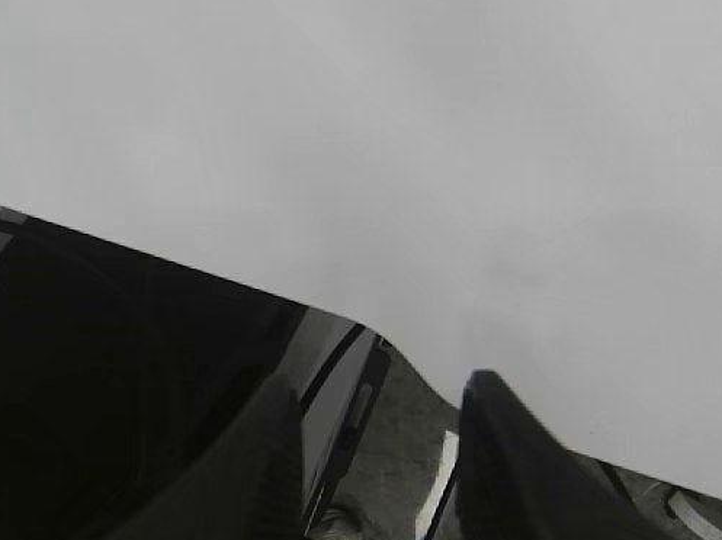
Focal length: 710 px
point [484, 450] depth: 97 millimeters.
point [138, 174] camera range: 269 millimeters.
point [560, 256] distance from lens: 264 millimeters.
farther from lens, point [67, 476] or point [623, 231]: Point [67, 476].
